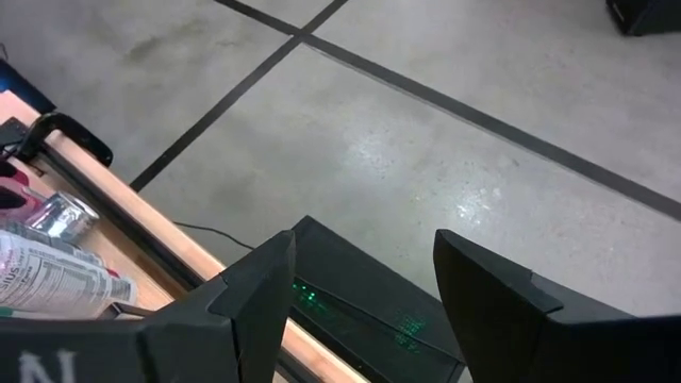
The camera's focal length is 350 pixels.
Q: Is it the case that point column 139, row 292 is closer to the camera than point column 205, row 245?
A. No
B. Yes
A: B. Yes
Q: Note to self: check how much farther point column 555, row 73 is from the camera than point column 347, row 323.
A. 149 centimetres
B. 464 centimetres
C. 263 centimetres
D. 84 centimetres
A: D. 84 centimetres
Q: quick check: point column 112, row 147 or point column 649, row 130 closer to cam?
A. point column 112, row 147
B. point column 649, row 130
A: B. point column 649, row 130
